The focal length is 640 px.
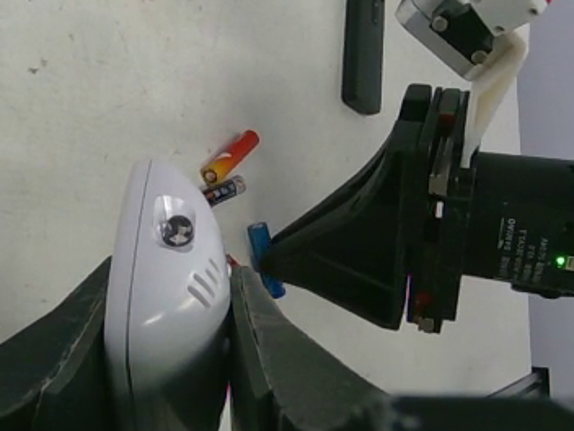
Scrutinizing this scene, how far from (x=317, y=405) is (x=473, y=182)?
20.4 centimetres

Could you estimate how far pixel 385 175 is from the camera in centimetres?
27.9

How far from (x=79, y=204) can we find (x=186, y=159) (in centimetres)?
7.1

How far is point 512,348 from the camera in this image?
2.458 ft

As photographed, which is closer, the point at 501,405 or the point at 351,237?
the point at 501,405

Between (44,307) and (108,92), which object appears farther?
(108,92)

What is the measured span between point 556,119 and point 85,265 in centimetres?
71.5

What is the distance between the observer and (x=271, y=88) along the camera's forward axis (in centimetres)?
37.8

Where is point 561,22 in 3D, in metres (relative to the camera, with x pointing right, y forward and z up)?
(0.334, 0.828, 0.238)

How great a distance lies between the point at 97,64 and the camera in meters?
0.27

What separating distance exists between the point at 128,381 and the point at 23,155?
164mm

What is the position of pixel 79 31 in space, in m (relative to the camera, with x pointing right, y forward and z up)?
(-0.087, 0.259, 0.077)

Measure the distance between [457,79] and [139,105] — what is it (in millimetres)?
432

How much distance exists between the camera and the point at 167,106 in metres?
0.30

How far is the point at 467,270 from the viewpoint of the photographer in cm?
29.2

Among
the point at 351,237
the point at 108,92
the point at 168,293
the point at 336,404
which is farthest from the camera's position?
the point at 351,237

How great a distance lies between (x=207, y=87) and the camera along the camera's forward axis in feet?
1.08

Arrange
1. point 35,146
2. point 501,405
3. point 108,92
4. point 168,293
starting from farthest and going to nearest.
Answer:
point 108,92, point 35,146, point 168,293, point 501,405

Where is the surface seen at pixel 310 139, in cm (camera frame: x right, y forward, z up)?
(1.4, 41.1, 4.8)

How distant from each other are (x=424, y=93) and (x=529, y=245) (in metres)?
0.08

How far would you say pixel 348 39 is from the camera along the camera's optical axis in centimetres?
45.4

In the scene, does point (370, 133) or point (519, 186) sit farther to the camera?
point (370, 133)

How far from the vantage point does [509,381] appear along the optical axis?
737 millimetres
